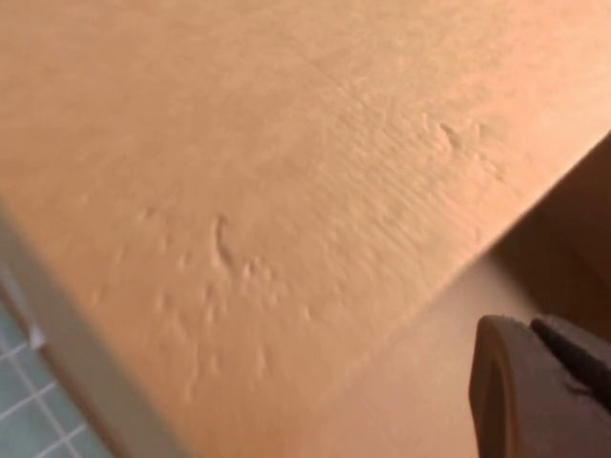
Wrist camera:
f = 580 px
What distance separates the box @ 287,191 from the camera?
1: 0.173 meters
2: 0.100 meters
Answer:
1: 0.173 meters
What's the depth to the point at 513,141?
1: 0.200 meters
2: 0.128 meters
3: 0.313 meters
4: 0.082 meters
Answer:
1: 0.200 meters
In terms of distance to the camera, which is greater: the point at 256,125 or the point at 237,370?
1: the point at 256,125
2: the point at 237,370
Answer:
1: the point at 256,125
Camera distance of the point at 96,145?
1: 0.174 meters
2: 0.115 meters
Answer:
1: 0.174 meters
Give me the range from the camera to the point at 98,278.
1: 0.225 meters
2: 0.148 meters
Answer:
2: 0.148 meters
how far away is the point at 506,72 from the camera in this shot
1: 0.223 meters
2: 0.132 meters
3: 0.634 meters
4: 0.376 meters
Answer:
1: 0.223 meters
